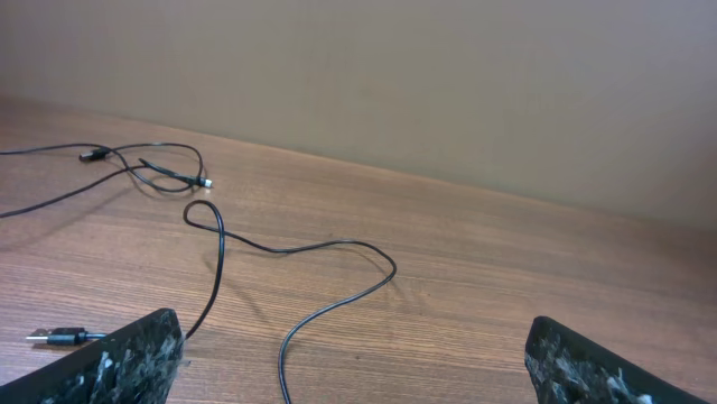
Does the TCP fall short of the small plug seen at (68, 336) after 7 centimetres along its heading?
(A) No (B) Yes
B
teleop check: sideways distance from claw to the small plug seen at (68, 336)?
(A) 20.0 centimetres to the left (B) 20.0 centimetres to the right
A
